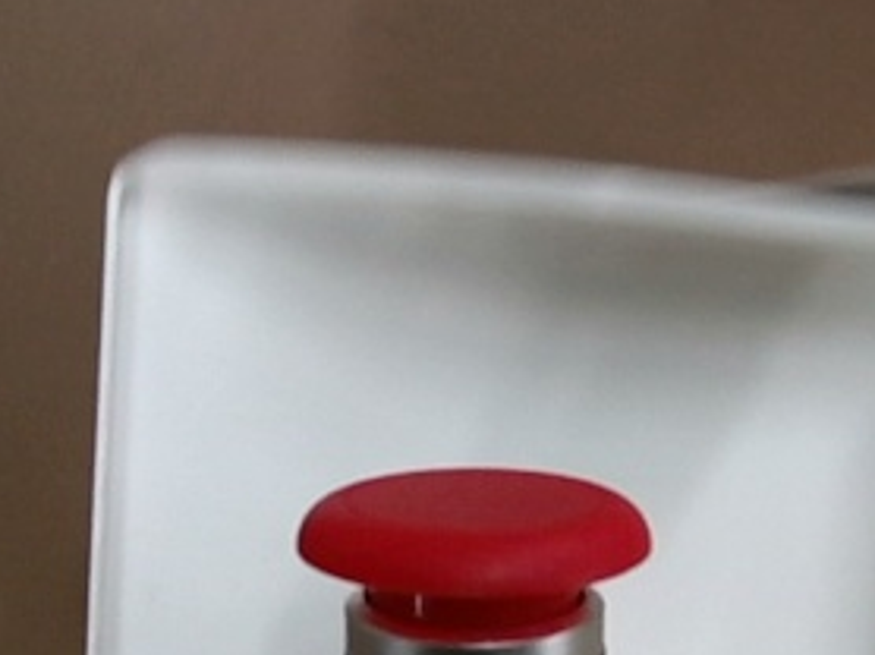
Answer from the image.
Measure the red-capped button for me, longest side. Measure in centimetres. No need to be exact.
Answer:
4 cm
